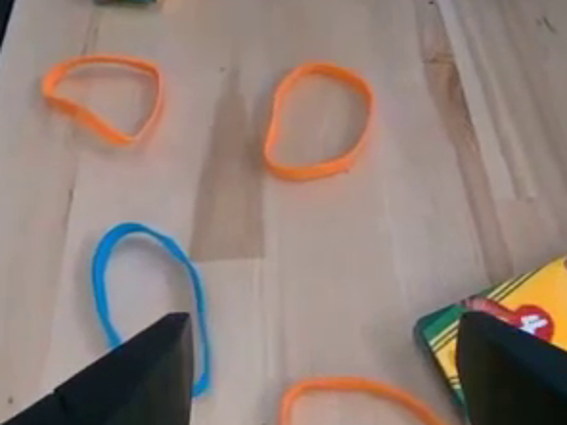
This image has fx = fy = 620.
From where the camera sits, does pixel (x=372, y=406) lie nearer than pixel (x=541, y=387)?
a) Yes
b) No

b) No

What is the direct line distance between pixel (x=408, y=209) and pixel (x=372, y=406)?
a) 8 centimeters
b) 13 centimeters
c) 21 centimeters

a) 8 centimeters

How far is pixel (x=232, y=401) from where the picture was taken?
a) 21 centimeters
b) 11 centimeters

a) 21 centimeters

